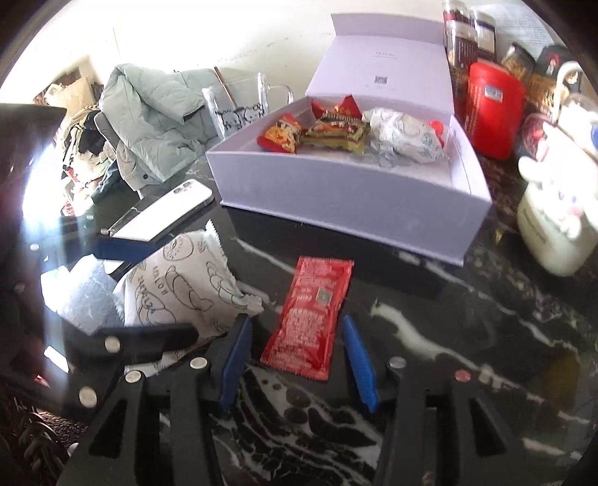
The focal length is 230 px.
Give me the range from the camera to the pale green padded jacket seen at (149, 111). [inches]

21.7 inches

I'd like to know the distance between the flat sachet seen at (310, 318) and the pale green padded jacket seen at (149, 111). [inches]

33.9 inches

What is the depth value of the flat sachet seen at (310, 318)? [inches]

5.1 inches

